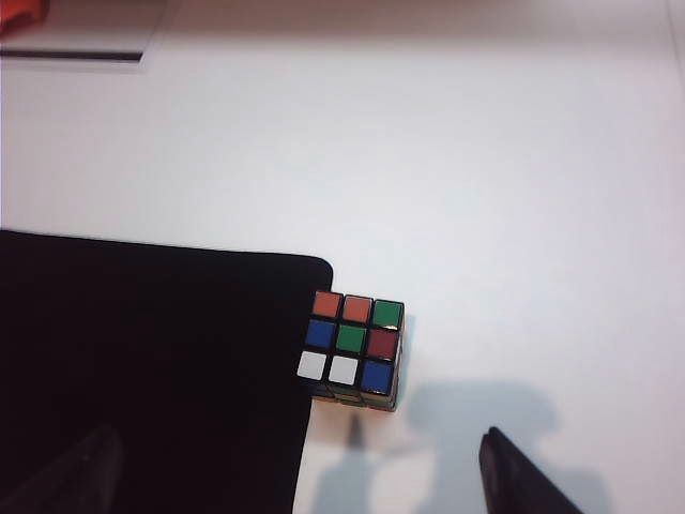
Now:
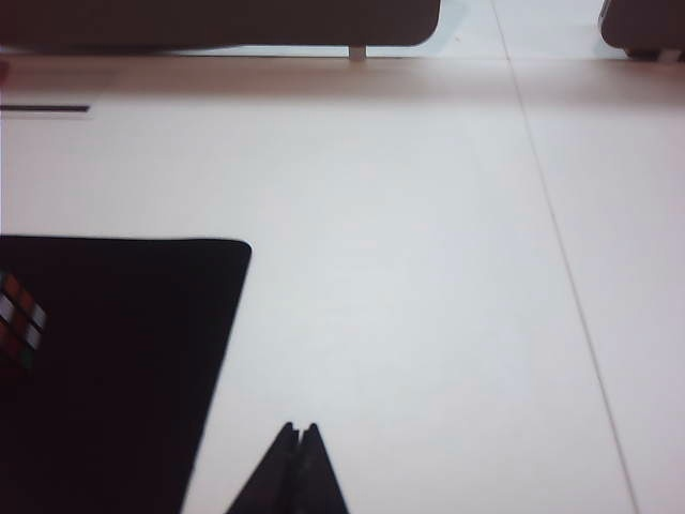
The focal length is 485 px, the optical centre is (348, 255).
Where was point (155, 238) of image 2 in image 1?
[224, 245]
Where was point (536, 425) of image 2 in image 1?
out of view
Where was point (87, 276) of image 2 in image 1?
[154, 295]
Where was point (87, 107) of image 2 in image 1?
[140, 55]
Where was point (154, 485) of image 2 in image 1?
out of view
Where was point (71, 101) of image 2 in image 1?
[119, 44]
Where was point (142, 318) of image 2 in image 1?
[216, 354]
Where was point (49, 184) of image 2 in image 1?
[106, 165]
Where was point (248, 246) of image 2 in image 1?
[327, 263]
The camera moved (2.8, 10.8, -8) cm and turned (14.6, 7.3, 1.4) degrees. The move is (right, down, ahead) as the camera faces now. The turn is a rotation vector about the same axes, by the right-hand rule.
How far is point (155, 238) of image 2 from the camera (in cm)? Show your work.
Match in image 1: (224, 245)
Lens distortion: small
Corrected for the turn = (224, 245) rotated by (-14.6, -7.3, -1.4) degrees = (152, 377)
Parallax in y = 377 - 238 = 139 px
Pixels from centre = 377 - 255 = 122 px
Depth = (focal length · move down - pixels from centre · move ahead) / parallax = (485 · 10.8 - 122 · (-8)) / 139 = (5238 - (-976)) / 139 = 6214 / 139 = 44.7 cm
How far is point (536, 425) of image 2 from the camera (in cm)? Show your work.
Match in image 1: out of view, so can't triangulate
Depth by eye ≈ 32.4 cm
